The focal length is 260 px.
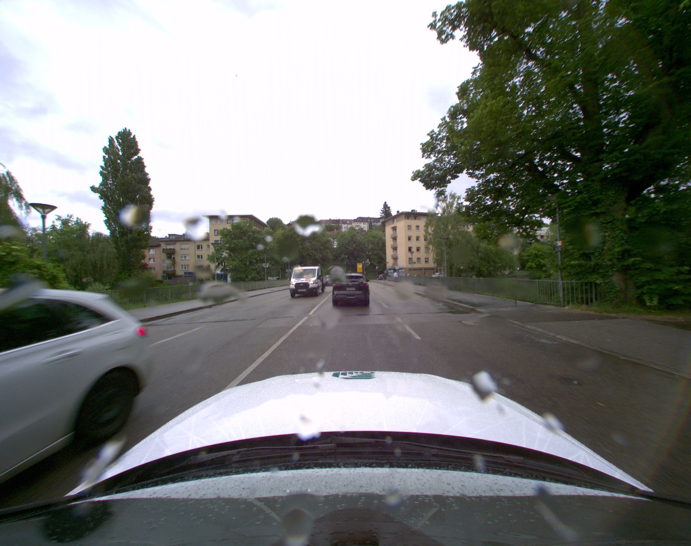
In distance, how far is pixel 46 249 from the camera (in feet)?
32.9

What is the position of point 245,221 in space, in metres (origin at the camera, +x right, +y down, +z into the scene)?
(-22.24, -11.35, 58.48)

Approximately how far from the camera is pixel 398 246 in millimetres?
71208

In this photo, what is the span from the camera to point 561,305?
9.73 metres

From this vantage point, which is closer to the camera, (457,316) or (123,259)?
(457,316)

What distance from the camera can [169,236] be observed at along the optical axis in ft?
241

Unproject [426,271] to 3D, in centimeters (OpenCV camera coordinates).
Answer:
(2190, -38, 7010)

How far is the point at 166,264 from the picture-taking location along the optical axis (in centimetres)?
7273

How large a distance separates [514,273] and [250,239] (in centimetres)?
6658

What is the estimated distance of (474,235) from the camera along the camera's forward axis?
16846 mm

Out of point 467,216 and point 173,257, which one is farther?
point 173,257

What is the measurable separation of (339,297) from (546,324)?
7.57 meters

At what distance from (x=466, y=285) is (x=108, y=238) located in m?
66.1

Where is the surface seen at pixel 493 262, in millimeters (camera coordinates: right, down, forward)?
(32281, -2251, 56182)

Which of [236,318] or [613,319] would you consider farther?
[236,318]

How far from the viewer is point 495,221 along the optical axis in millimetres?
14556

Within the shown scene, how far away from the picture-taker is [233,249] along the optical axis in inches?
2192

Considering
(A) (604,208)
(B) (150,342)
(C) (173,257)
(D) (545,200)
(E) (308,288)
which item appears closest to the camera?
(B) (150,342)

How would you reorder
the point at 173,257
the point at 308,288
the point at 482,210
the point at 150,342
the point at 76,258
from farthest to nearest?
the point at 173,257 → the point at 76,258 → the point at 308,288 → the point at 482,210 → the point at 150,342

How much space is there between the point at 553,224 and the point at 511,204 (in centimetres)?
597

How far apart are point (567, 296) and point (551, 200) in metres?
3.59

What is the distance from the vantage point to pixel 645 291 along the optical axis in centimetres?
822

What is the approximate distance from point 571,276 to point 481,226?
6.51 meters
